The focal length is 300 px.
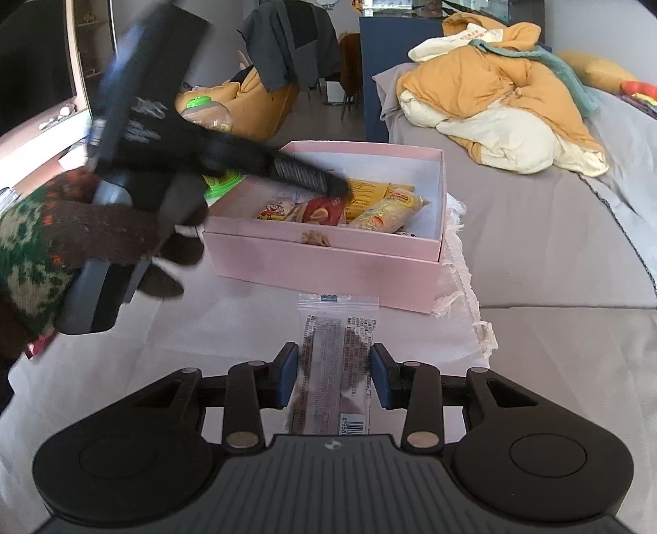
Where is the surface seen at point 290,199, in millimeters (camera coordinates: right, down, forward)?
(-49, -90, 345)

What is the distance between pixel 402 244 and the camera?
0.199m

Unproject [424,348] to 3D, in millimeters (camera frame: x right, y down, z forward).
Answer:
(66, 52, 208)

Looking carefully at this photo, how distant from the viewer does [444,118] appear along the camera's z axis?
2.680ft

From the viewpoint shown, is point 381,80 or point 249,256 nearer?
point 249,256

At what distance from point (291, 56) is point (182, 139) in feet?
4.368

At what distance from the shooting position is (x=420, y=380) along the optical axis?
3.27 inches

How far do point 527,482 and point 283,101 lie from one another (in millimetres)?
1682

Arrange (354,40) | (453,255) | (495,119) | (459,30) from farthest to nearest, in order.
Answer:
(354,40), (459,30), (495,119), (453,255)

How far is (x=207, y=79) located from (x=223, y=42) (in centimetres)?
71.8

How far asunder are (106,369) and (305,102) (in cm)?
372.9

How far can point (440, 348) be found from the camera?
0.206 meters

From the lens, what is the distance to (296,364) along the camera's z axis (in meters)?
0.120

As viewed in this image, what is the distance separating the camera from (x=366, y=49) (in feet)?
3.828

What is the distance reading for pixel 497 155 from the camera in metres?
0.596

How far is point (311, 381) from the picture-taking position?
0.119m

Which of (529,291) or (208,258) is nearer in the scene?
(208,258)

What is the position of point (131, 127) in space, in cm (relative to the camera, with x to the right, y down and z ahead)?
(-8.2, -6.1, 9.4)

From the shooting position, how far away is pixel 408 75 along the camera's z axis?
33.15 inches

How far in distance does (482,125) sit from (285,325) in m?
0.727

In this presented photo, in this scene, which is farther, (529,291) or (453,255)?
(529,291)

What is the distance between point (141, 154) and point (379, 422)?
0.615 feet

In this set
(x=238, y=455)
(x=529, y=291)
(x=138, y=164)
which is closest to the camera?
(x=238, y=455)
